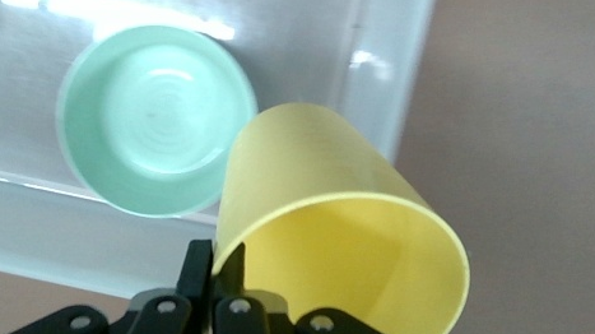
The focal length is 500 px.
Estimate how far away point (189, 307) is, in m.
0.118
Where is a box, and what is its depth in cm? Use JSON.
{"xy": [395, 8], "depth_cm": 28.4}
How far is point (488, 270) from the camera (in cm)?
35.4
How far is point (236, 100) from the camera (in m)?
0.343
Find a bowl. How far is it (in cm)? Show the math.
Location: (153, 121)
Edges: (111, 205), (190, 30)
Size in the image = √((190 - 111)² + (205 - 30)²) = 192 px
Real size ≈ 12.9 cm
Depth = focal length · real size / size in the image = 500 · 12.9 / 192 = 33.6 cm
